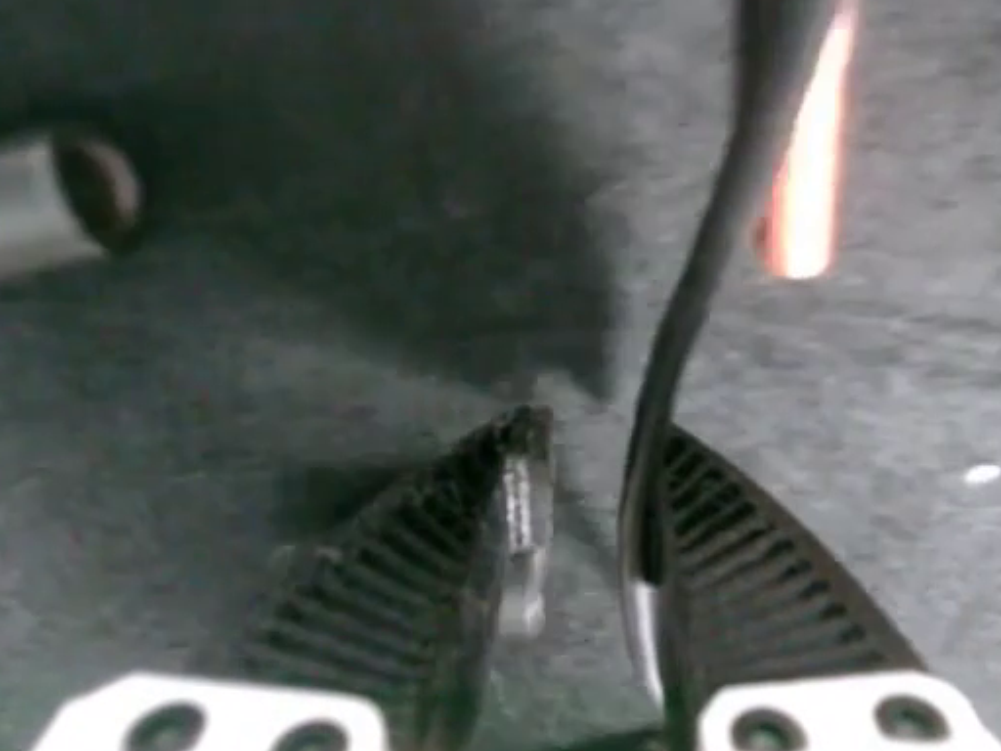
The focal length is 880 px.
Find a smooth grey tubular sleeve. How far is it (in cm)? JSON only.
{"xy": [51, 198], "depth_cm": 11.5}
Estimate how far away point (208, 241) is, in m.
0.131
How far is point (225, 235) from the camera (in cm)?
13.1
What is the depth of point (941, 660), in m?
0.166
